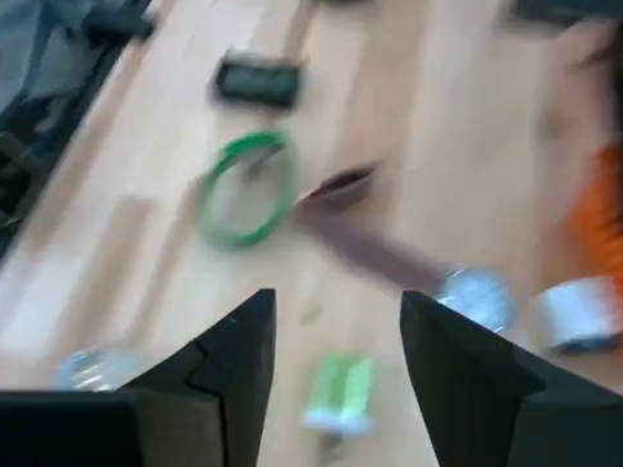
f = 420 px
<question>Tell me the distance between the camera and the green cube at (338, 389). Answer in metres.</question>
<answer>0.199m.</answer>
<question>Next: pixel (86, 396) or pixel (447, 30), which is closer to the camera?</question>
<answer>Pixel (86, 396).</answer>
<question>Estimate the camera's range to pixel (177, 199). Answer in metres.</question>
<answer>0.277m.</answer>
